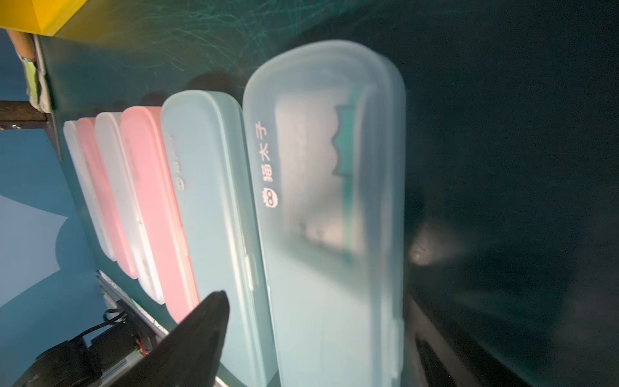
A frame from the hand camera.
(1) How far left or right, up or down, and forward or back must the fingertips move to reach the blue case at pixel (201, 116) in cm?
Solution: 7.1 left; 6.2 up; 7.1 forward
(2) The counter pink case at pixel (87, 137) — how far ahead of the fingertips along the approach axis in cm? Number only.
Solution: 20.7
(3) How do I reposition the tool tip sideways and up or down so it's aimed at the counter pink case at pixel (87, 137) in cm?
Solution: 29.3 left; 1.0 up
